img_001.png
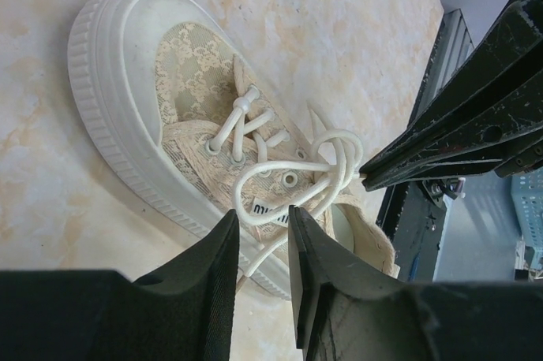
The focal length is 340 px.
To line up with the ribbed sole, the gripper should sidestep left.
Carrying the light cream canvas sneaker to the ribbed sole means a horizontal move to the left in the frame.
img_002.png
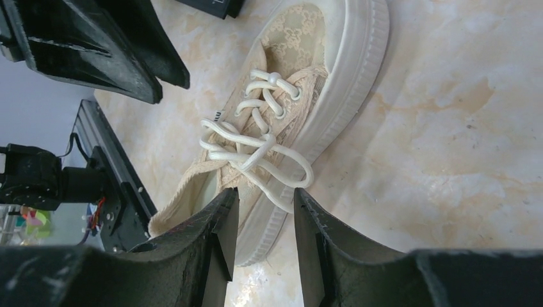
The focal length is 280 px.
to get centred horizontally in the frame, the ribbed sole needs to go left.
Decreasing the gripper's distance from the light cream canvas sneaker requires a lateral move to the right.
